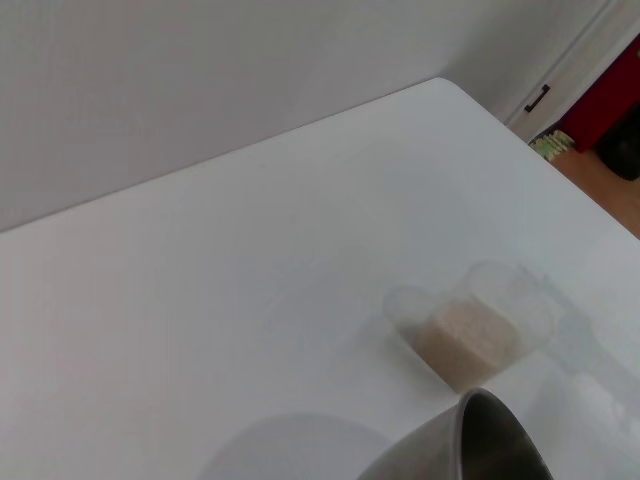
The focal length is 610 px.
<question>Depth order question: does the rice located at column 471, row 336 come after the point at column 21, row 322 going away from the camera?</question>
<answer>Yes.</answer>
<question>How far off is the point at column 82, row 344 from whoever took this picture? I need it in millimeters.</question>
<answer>That's 344mm.</answer>
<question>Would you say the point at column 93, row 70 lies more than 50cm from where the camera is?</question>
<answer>No.</answer>
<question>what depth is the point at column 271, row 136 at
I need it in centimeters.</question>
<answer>Depth: 54.1cm.</answer>
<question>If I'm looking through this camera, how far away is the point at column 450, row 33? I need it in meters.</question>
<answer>It's about 0.666m away.</answer>
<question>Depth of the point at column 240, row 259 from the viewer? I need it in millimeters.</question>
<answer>The camera is 436mm from the point at column 240, row 259.</answer>
